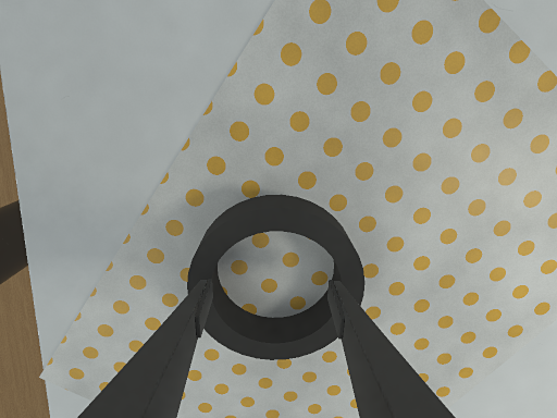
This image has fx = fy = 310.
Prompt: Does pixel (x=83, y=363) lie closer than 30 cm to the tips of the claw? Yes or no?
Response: Yes.

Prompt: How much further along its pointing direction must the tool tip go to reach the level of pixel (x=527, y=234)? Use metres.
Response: Around 0.03 m.

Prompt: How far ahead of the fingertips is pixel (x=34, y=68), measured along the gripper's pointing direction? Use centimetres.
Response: Around 3 cm.

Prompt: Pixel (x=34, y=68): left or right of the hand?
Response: Left.

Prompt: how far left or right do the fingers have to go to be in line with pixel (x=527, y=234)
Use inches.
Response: Right 6 in.

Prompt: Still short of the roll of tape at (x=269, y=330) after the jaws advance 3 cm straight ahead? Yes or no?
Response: No.

